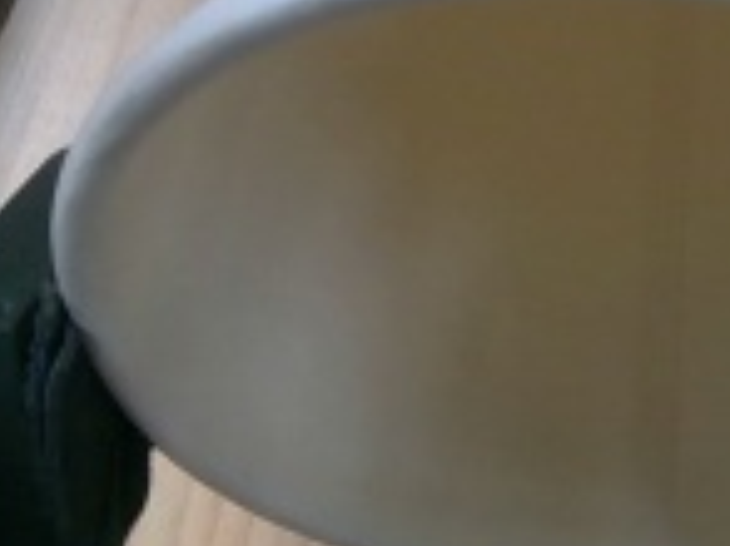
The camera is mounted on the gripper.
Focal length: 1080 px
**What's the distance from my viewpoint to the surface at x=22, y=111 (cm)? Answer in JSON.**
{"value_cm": 22.2}

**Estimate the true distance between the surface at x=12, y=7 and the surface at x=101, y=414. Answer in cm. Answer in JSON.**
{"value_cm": 17.1}

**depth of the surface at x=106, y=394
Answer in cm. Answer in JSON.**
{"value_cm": 8.1}

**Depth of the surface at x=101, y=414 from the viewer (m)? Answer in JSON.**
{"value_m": 0.081}

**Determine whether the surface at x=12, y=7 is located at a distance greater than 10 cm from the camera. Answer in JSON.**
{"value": true}

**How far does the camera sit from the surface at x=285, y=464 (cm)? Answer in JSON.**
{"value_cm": 8.7}

